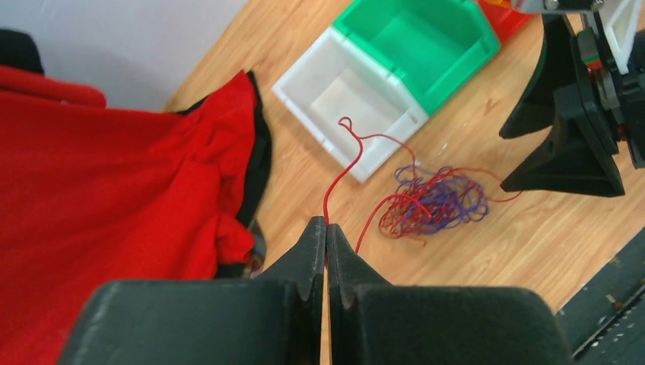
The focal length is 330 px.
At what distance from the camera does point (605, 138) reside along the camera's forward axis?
182mm

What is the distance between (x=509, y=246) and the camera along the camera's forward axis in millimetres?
375

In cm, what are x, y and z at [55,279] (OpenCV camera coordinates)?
(-29.9, 10.3, 35.6)

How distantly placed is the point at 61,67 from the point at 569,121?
0.667 m

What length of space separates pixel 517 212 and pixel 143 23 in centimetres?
64.1

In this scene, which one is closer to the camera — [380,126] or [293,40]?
[380,126]

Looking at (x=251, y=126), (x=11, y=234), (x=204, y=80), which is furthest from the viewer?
(x=204, y=80)

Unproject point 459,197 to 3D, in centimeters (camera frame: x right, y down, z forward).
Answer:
(16.4, 1.4, 40.7)

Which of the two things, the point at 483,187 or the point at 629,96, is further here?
the point at 483,187

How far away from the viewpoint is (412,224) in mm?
420

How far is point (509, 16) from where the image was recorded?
1.285 ft

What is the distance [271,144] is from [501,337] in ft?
1.698

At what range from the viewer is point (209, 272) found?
0.423m

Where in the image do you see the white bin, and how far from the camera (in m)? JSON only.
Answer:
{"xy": [357, 95], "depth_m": 0.497}

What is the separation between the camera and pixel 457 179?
16.22 inches

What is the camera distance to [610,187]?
0.221 m

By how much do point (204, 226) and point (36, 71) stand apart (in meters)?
0.280

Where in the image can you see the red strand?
[327, 199]

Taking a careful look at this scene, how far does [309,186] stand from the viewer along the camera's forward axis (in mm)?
494
